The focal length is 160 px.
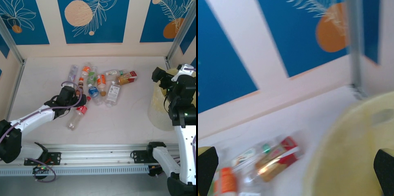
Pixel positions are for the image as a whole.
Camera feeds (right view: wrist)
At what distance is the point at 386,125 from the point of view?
9.51 inches

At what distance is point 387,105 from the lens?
22.0 cm

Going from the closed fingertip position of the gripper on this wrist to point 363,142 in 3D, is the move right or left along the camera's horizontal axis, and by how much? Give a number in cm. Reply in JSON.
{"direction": "right", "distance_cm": 10.1}

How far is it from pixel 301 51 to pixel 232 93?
0.308 metres

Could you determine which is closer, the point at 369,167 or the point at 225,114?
the point at 369,167

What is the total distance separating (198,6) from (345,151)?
20.02 inches

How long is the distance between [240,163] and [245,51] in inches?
14.14

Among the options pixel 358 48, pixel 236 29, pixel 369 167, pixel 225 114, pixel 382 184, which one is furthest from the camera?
pixel 225 114

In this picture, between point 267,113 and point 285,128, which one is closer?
point 285,128

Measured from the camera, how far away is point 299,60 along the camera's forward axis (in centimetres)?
59.4

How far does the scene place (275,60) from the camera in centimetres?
57.3

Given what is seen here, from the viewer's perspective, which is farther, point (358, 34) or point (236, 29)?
point (358, 34)

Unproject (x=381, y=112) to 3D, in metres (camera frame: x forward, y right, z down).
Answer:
(0.227, 0.121, 0.021)

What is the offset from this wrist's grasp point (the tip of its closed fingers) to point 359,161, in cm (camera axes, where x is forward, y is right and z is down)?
(15.7, 9.9, 6.6)

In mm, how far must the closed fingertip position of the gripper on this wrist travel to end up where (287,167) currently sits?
440

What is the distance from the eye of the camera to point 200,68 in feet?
1.743

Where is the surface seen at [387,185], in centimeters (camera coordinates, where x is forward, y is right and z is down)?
(8.3, 4.8, 4.5)

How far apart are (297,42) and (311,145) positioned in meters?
0.352

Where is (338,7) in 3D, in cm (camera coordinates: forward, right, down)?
(51.1, 13.8, -28.9)

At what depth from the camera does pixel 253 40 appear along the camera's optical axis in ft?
1.688

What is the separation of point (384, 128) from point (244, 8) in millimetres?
465

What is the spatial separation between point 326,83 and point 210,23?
0.465 metres

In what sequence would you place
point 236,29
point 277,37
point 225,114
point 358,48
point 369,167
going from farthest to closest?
point 225,114, point 358,48, point 277,37, point 236,29, point 369,167

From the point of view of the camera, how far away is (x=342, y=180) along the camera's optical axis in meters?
0.220

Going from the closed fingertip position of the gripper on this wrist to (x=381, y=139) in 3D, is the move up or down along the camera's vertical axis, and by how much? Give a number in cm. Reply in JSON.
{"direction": "down", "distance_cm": 3.3}

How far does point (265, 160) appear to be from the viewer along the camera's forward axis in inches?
18.16

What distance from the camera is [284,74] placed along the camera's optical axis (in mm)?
614
